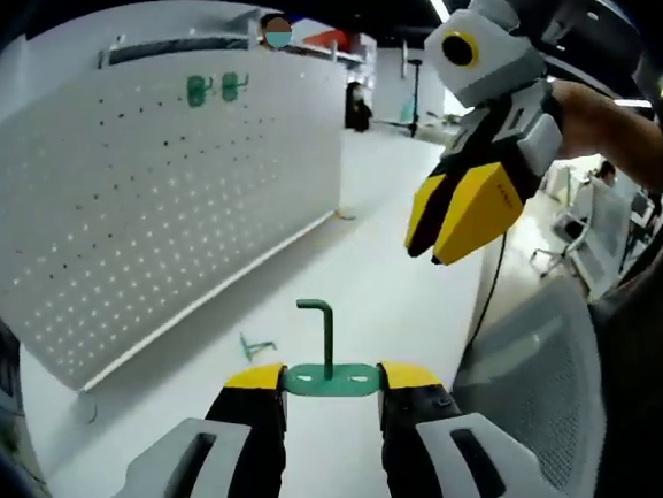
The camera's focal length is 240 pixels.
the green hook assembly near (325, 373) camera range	10 centimeters
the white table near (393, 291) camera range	40 centimeters
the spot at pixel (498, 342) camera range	26 centimeters
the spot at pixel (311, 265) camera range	45 centimeters
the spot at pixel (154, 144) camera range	21 centimeters
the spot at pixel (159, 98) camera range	19 centimeters
